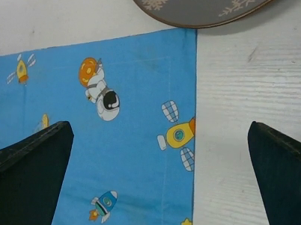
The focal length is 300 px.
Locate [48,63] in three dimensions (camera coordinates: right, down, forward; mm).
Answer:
(-139, -66, 401)

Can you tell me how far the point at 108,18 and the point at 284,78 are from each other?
20.6 cm

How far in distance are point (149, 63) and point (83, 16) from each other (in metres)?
0.126

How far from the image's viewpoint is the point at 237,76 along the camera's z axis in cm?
24.2

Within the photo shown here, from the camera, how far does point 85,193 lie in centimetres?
34.9

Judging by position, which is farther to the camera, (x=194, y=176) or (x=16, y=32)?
(x=16, y=32)

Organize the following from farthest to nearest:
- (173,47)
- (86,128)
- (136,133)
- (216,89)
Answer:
(86,128) → (136,133) → (173,47) → (216,89)

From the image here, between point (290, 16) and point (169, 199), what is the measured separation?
0.622 ft

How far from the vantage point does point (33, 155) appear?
109mm

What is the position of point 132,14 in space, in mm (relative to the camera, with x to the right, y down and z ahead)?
(-19, -106, 311)

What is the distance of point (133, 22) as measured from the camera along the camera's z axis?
0.310m

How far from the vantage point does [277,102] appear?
22.3cm

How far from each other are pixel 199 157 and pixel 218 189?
0.101 feet

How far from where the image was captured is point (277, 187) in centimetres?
11.2

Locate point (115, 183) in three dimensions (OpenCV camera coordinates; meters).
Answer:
(-0.037, 0.075, 0.321)

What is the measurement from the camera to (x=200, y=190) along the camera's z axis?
0.262m

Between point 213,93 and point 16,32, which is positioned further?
point 16,32

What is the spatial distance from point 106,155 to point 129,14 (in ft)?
0.510

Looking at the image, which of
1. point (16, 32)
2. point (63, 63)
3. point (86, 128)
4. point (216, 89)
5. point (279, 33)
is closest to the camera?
point (279, 33)

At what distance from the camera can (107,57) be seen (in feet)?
1.093

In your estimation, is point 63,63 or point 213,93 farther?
point 63,63

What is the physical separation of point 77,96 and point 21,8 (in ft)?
0.653

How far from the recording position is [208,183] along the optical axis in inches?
10.14
